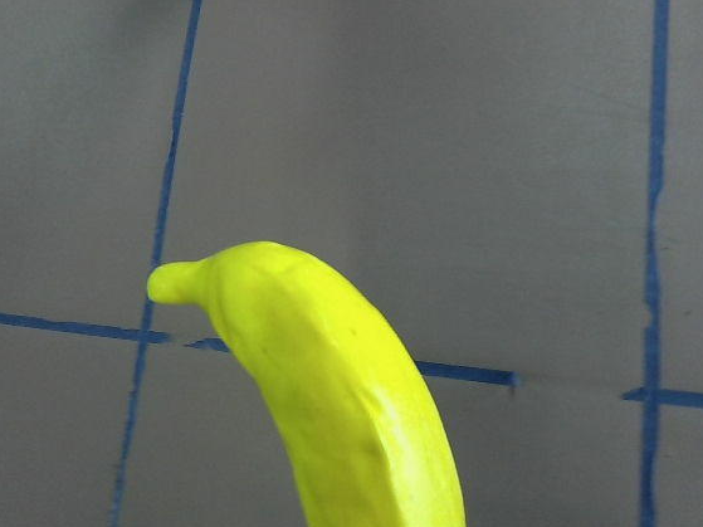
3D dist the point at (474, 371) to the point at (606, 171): 17.4 centimeters
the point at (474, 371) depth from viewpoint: 42.4 centimeters
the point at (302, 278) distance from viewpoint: 14.6 centimeters
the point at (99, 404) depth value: 49.8 centimeters
